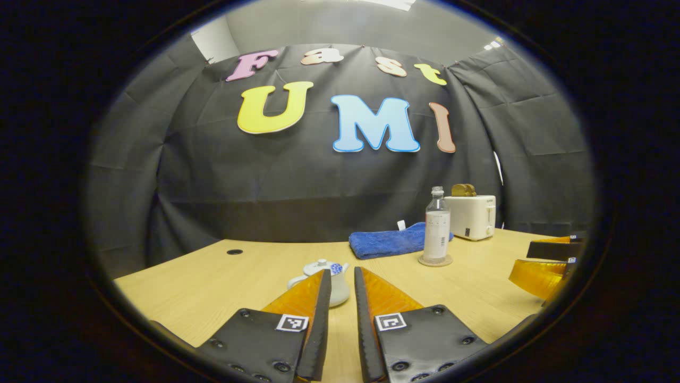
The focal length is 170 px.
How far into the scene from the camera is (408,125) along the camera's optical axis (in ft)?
2.208

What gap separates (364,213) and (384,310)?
1.954 ft

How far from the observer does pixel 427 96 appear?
27.60 inches

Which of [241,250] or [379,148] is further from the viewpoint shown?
[379,148]

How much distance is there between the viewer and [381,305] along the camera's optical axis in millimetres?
79

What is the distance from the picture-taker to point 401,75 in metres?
0.700

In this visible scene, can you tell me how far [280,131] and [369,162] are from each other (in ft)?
1.317

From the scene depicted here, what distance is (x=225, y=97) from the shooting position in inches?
24.06

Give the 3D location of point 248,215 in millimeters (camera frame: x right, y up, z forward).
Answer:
(-376, -94, 628)

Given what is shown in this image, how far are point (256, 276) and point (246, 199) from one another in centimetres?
39.5

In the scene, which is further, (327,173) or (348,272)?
(327,173)

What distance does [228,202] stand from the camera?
0.613m

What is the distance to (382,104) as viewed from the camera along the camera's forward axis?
26.54 inches

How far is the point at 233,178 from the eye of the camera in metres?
0.614

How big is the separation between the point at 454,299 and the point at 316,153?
67.5 centimetres

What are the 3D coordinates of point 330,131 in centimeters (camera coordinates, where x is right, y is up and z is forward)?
(-3.7, 30.5, 65.9)

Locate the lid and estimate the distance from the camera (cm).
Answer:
(321,264), 26.2 cm

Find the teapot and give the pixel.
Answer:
(334, 284)

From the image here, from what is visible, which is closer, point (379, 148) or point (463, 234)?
point (463, 234)
